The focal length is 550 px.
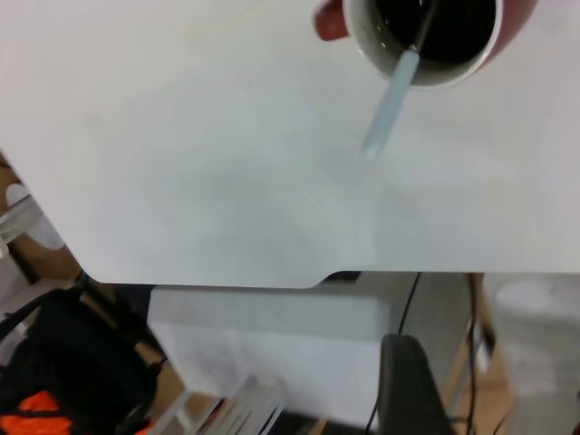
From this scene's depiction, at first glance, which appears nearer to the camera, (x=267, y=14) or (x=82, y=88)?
(x=267, y=14)

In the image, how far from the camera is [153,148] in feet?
1.808

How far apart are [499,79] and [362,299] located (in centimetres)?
39.5

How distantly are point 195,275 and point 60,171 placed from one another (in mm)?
207

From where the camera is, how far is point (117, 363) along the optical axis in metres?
1.276

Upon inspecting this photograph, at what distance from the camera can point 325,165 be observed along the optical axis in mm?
446

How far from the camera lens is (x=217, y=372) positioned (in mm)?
986

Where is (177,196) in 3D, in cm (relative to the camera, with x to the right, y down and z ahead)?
(-11.3, -2.8, 57.8)

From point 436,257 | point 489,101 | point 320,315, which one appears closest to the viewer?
point 489,101

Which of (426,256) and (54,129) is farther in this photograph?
(54,129)

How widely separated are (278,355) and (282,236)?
0.382m

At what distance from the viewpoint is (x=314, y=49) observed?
389 millimetres

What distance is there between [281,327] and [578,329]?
15.18 inches

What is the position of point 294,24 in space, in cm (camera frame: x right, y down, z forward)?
(0.7, -13.7, 38.5)

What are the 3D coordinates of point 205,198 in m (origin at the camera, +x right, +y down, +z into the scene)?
(-0.081, -0.025, 0.554)

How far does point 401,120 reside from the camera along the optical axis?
0.387 metres

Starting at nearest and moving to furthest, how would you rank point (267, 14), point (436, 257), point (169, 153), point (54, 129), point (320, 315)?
point (267, 14) → point (436, 257) → point (169, 153) → point (54, 129) → point (320, 315)

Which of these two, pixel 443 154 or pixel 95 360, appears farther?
pixel 95 360

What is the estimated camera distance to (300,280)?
55.2cm

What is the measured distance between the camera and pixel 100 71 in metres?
0.520

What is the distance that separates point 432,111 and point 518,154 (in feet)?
0.202

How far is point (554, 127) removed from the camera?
1.104 ft

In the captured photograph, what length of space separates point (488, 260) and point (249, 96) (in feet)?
0.738
